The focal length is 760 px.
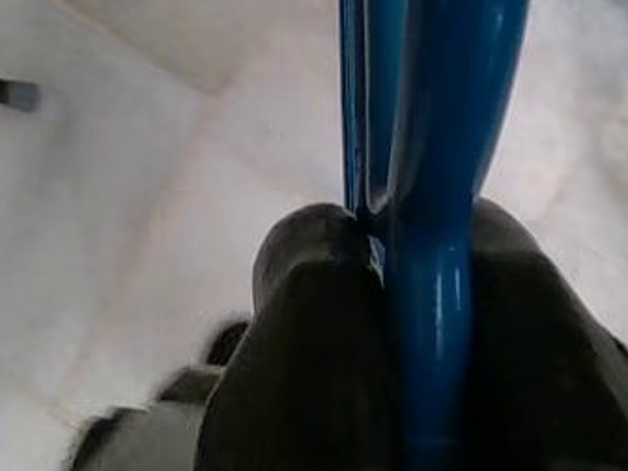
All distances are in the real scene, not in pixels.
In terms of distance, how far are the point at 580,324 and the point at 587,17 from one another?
0.626 meters

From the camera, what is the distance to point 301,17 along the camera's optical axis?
0.628m

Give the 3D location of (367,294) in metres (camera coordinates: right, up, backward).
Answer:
(0.005, -0.005, -0.070)

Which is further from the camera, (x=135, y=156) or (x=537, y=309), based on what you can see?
(x=135, y=156)

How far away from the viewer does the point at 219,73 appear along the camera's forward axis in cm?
62.8

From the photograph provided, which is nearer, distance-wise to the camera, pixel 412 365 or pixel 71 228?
pixel 412 365

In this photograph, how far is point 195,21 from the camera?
0.629 meters

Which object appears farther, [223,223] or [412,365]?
[223,223]

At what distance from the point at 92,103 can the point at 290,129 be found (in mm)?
170

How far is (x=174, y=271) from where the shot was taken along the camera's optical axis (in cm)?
62.6

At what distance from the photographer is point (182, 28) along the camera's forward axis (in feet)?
2.064

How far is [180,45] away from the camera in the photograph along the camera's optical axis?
62.9 centimetres

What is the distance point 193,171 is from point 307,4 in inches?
6.74

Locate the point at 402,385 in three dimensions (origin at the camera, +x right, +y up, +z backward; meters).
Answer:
(0.007, -0.013, -0.066)

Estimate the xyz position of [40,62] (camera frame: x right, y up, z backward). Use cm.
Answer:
(-23.5, 14.8, -63.0)

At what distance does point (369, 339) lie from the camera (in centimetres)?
6.6

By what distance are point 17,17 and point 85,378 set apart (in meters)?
0.312

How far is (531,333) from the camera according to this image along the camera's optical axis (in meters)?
0.066

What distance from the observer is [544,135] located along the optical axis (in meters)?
0.627

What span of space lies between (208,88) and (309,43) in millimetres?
93

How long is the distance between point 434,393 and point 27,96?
623mm
